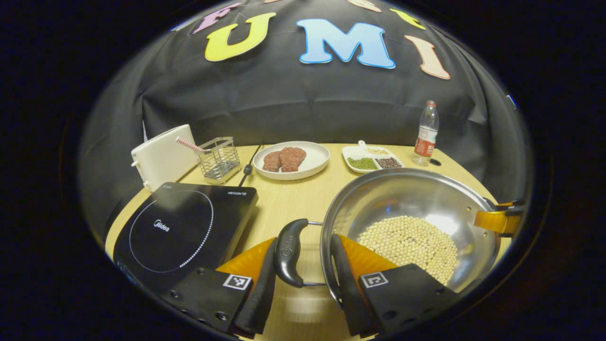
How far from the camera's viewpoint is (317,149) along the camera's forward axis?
0.50m

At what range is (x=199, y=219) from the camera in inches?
7.42

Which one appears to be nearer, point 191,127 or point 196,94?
point 196,94

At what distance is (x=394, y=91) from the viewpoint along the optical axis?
0.45 meters

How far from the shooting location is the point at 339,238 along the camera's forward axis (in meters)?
0.14

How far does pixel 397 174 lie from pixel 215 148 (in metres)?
0.41

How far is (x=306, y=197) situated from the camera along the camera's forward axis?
324 millimetres

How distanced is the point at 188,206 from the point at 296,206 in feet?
0.70

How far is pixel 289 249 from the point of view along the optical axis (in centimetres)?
11.6

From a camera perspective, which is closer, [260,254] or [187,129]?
[260,254]

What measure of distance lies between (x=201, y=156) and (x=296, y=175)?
264 mm

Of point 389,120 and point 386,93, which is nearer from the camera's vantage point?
point 386,93

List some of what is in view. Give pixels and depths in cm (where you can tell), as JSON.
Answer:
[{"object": "black induction cooktop", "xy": [182, 229], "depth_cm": 16.4}, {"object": "wooden table", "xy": [289, 199], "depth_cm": 32.1}, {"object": "white toaster", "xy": [161, 153]}, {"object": "divided dish", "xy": [373, 159], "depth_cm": 42.4}, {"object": "white plate", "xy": [310, 163], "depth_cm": 44.8}, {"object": "wire basket", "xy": [219, 159]}]

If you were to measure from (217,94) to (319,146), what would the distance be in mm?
528

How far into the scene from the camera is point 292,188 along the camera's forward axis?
0.35m

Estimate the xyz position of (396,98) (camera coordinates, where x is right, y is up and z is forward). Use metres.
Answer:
(0.387, 0.350, 0.463)

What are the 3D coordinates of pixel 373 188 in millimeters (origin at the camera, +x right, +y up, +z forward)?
(113, -28, 220)

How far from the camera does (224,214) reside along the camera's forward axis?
0.20 m
